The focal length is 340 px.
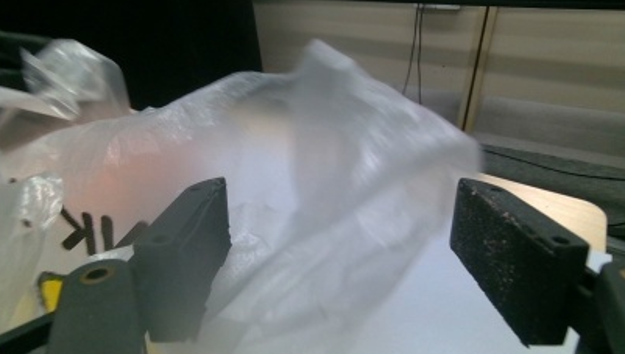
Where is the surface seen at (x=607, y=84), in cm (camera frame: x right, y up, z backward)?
(104.5, 32.6, -120.4)

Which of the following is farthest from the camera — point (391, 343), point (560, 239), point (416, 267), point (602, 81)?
point (602, 81)

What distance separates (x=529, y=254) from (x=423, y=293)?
29.1 centimetres

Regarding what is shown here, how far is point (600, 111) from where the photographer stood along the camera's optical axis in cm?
137.4

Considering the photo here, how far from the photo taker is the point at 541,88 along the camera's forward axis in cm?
131.1

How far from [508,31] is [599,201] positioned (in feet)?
2.30

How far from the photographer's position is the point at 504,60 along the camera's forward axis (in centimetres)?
131.2

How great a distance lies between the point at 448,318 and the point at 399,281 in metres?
0.06

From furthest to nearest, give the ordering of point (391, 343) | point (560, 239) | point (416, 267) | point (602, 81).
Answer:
point (602, 81), point (416, 267), point (391, 343), point (560, 239)

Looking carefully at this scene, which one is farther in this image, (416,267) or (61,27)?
(61,27)

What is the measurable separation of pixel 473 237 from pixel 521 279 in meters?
0.02

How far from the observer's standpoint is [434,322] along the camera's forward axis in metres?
0.32

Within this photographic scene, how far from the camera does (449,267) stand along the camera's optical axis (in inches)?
14.00

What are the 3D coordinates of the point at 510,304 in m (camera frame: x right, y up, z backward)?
(0.047, -0.030, -0.080)

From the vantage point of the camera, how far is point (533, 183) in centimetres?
133.5

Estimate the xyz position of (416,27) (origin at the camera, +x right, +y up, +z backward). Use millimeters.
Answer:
(419, 601, -1359)

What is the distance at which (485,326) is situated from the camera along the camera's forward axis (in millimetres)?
308

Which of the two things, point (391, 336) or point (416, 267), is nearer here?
point (391, 336)

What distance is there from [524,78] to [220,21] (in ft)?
4.01

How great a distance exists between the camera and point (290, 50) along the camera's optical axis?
5.666 feet

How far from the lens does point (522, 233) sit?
74 millimetres

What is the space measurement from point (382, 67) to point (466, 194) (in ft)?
5.13

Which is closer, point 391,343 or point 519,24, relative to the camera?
point 391,343
